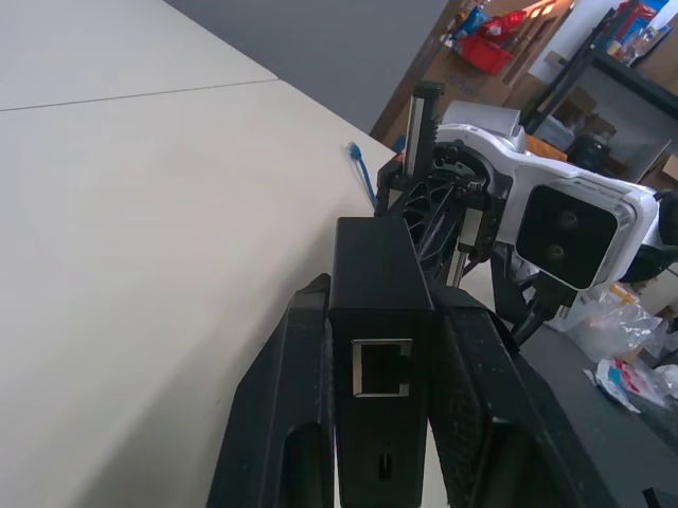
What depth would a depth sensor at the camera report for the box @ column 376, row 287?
about 7.9 cm

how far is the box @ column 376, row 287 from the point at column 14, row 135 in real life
about 26.0 cm

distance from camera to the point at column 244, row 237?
about 26.8 cm

